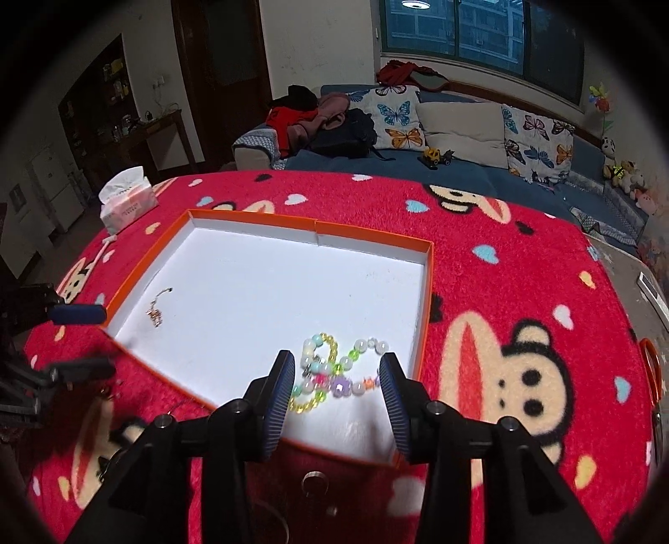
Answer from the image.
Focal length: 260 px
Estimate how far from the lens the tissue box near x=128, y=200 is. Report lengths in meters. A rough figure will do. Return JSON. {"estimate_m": 0.34}
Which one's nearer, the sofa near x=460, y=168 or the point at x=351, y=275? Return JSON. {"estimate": "point at x=351, y=275"}
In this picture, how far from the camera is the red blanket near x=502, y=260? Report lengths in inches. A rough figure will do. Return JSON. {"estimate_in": 10}
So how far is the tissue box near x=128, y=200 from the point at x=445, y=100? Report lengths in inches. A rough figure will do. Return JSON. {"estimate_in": 67}
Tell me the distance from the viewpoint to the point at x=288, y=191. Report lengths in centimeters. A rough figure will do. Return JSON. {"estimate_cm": 36}
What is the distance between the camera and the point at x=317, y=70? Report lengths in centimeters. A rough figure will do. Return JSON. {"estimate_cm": 135}
